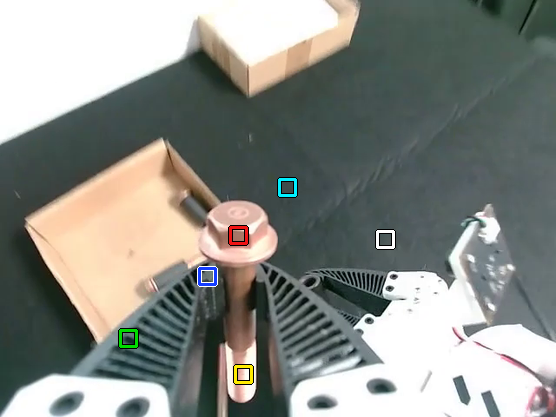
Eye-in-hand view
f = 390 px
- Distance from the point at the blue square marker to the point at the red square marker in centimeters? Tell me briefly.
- Approximately 1.7 cm.
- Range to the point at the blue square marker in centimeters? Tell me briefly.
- The depth is 11.1 cm.
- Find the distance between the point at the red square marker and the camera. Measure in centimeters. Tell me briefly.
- 10.3 cm.
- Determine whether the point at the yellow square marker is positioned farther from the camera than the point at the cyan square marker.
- no
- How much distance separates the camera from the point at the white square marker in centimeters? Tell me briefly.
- It's 41.1 cm away.
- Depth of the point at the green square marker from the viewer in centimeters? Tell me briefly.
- Maybe 8.7 cm.
